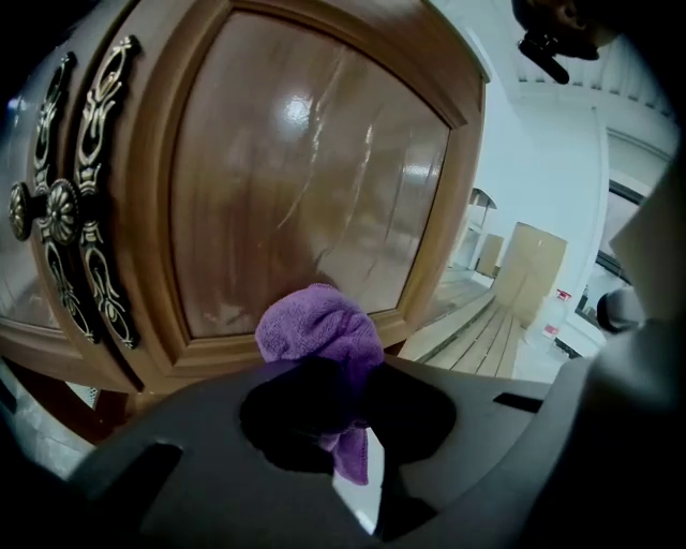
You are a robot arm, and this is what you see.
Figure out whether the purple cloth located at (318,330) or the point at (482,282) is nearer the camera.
purple cloth located at (318,330)
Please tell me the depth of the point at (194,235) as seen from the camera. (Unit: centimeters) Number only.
5.6
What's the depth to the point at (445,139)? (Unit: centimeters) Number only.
10.0
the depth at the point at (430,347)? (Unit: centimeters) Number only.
46.5
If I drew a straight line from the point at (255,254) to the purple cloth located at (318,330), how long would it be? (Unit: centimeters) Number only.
5.3
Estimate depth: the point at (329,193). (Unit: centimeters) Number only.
8.0
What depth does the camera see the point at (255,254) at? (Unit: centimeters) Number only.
7.4
